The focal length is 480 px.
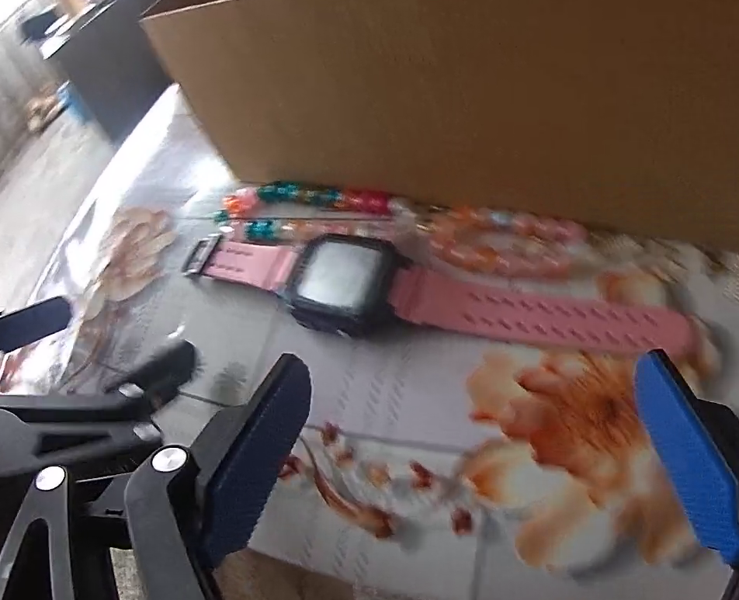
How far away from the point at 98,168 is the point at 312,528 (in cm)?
157.7

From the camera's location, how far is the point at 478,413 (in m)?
0.144

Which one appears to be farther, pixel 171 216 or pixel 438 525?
pixel 171 216

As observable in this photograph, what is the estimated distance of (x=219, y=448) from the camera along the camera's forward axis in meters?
0.083

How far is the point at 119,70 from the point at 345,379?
1.582m

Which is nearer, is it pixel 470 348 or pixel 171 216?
pixel 470 348

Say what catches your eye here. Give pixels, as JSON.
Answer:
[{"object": "watch", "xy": [386, 287]}]

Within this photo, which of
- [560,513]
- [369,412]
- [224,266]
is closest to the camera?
[560,513]

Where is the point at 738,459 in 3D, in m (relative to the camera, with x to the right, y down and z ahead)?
(0.061, 0.031, 0.061)

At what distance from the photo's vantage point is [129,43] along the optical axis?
1.257 metres

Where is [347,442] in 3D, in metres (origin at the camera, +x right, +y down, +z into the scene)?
(-0.009, 0.047, 0.152)

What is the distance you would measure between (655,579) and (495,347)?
9.1cm

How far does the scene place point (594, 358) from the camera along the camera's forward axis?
5.48 inches

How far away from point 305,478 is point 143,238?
159mm

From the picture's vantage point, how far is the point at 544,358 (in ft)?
0.477

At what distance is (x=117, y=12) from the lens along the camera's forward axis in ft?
3.817

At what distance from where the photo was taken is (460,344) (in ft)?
0.516

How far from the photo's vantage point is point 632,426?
125mm
